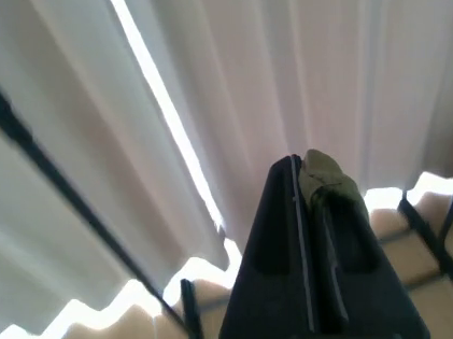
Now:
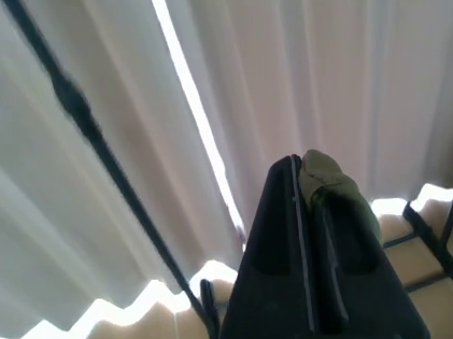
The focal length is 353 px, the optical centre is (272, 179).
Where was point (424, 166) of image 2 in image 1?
[422, 155]
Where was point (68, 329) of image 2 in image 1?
[39, 333]
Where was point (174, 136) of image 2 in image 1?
[139, 128]
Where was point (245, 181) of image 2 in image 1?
[223, 172]
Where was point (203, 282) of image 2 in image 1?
[184, 282]
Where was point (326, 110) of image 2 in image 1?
[314, 97]
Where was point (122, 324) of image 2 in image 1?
[96, 327]
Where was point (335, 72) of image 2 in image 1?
[324, 54]
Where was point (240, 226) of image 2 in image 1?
[220, 221]
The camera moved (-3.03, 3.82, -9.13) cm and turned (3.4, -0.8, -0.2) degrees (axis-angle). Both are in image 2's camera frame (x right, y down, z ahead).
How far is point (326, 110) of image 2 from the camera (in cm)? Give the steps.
Match in image 1: (314, 97)
Lens distortion: small
With the camera's turn undone = (314, 97) rotated by (-3.4, 0.8, 0.2) degrees = (319, 119)
Shift in y = 119 − 110 = 9 px, too small to triangulate
Depth ≈ 86.3 cm
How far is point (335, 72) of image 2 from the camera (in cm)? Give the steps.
Match in image 1: (324, 54)
Lens distortion: small
With the camera's turn undone = (324, 54) rotated by (-3.4, 0.8, 0.2) degrees = (328, 77)
Shift in x = 328 − 335 = -7 px, too small to triangulate
Depth ≈ 79.2 cm
